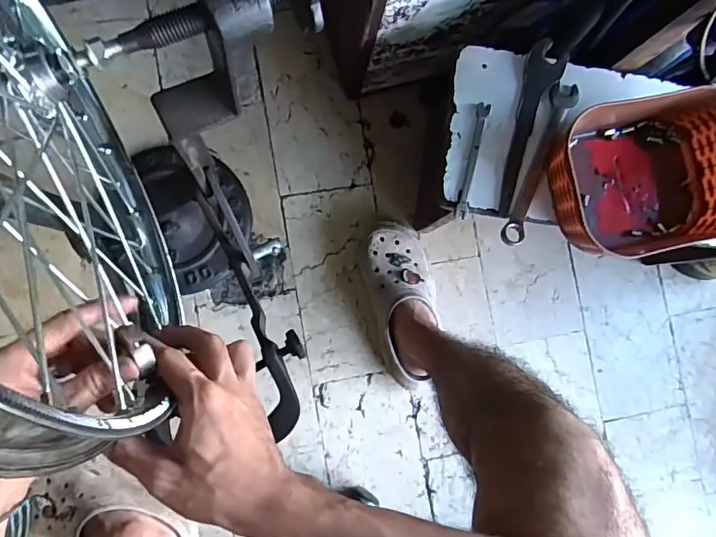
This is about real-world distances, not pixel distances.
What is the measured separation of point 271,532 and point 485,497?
0.139 m

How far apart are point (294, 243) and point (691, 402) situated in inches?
27.94

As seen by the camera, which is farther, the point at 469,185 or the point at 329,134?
the point at 329,134

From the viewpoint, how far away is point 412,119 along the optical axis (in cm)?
79.4

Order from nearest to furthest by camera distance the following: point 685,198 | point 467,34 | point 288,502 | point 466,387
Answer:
point 288,502 < point 466,387 < point 685,198 < point 467,34

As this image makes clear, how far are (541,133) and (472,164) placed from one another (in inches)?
3.64

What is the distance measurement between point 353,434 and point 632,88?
0.606 m

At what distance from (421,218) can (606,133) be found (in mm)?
298

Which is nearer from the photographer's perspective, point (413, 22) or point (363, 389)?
point (413, 22)

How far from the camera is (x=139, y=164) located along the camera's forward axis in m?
0.735

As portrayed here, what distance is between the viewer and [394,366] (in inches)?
29.71

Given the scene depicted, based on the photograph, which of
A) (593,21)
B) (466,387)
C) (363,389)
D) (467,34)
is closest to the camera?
(466,387)

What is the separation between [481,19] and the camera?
2.107ft

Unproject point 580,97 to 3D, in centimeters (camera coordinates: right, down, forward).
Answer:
(26.1, -20.1, 57.8)

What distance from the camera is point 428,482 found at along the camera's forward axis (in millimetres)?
766

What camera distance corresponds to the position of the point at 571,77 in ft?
1.903

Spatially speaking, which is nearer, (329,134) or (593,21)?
(593,21)

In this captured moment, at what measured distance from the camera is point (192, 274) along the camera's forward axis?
0.738 metres

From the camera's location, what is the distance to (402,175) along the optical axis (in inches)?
31.46

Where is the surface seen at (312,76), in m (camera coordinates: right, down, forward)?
(-0.072, -0.306, 0.786)

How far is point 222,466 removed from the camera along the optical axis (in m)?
0.292

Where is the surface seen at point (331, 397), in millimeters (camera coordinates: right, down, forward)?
(-41, 201, 765)

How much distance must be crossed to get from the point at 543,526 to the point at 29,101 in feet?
1.256
